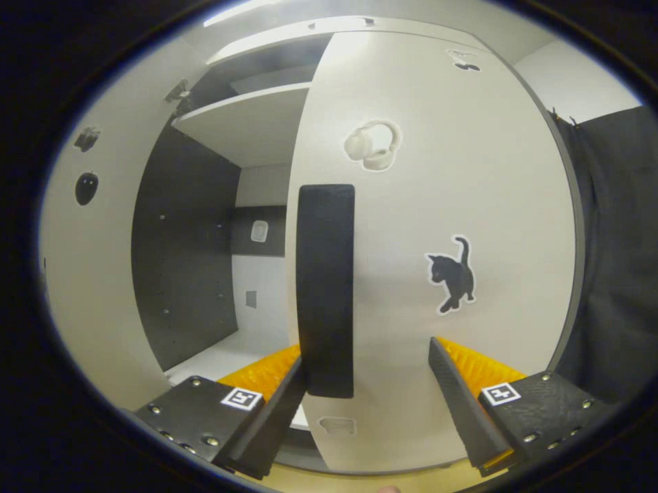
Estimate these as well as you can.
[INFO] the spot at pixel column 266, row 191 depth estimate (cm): 44.5
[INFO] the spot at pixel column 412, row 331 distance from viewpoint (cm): 12.8
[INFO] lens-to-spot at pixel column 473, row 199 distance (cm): 12.2
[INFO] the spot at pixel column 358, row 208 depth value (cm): 13.5
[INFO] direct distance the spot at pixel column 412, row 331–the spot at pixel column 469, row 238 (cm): 8.1
